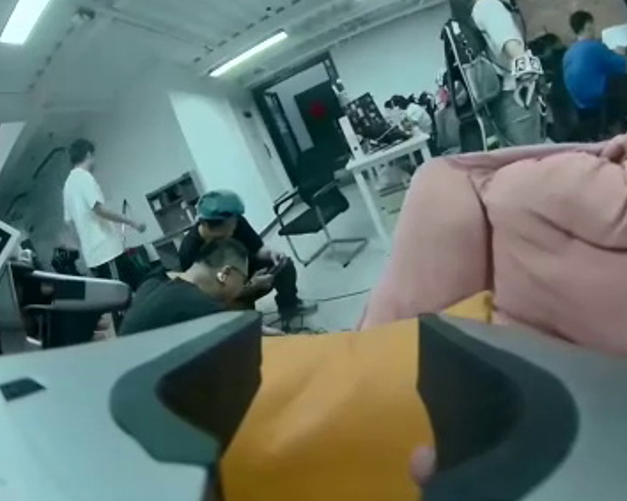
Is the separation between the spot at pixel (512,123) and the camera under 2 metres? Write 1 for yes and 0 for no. 1
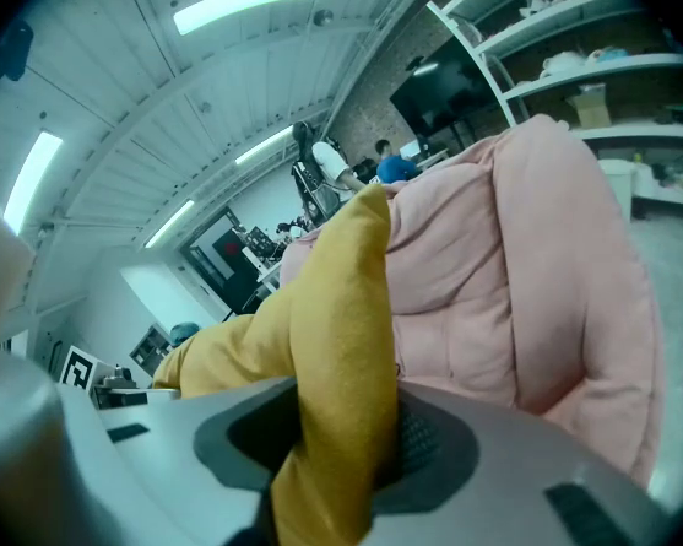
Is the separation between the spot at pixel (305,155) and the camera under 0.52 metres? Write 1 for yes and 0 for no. 0
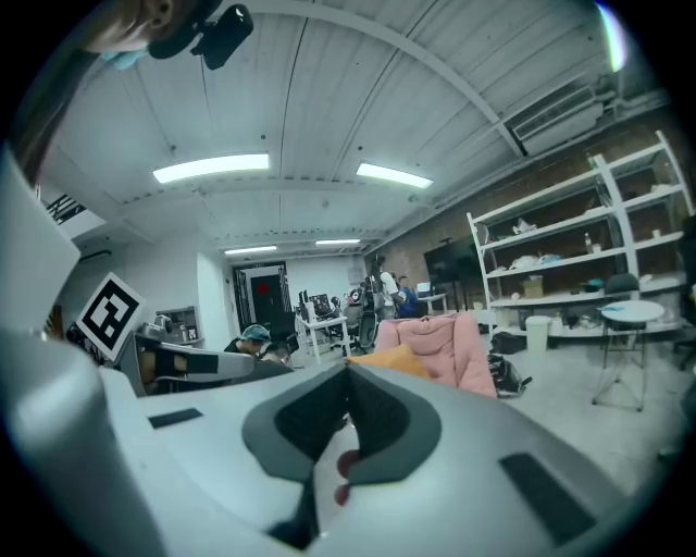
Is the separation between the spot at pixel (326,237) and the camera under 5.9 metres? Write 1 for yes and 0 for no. 1
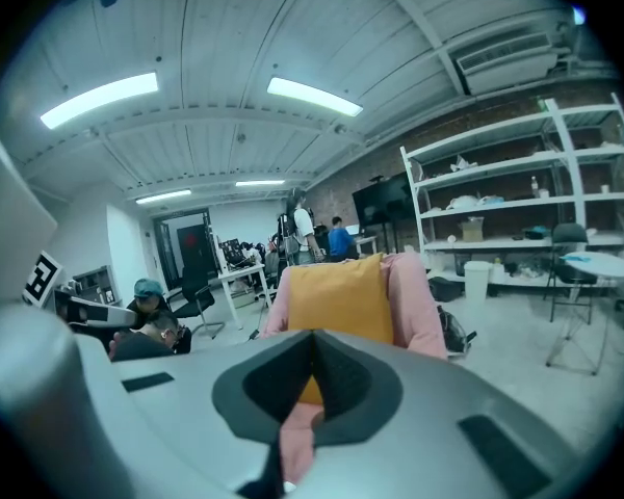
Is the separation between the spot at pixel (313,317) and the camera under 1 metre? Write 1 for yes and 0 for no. 1
